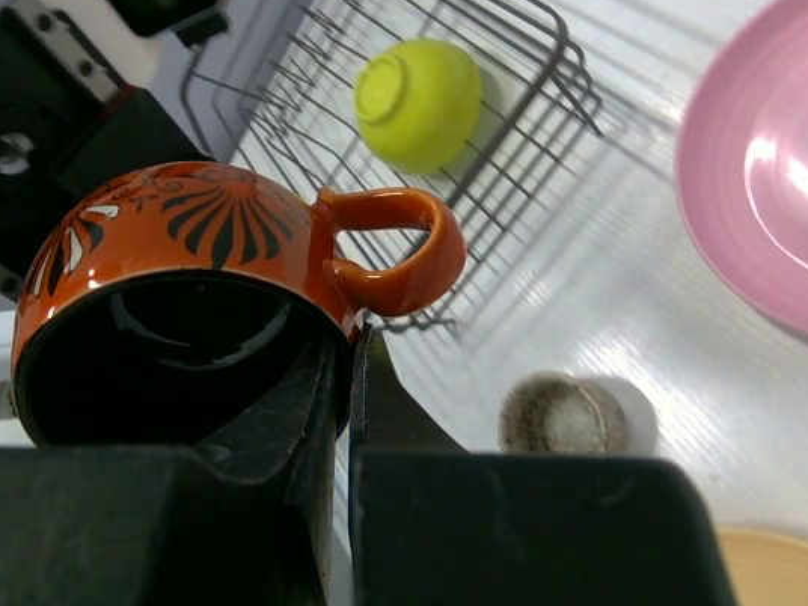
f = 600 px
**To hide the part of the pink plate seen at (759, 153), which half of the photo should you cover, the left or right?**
right

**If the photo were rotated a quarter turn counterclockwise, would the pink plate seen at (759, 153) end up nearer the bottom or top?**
top

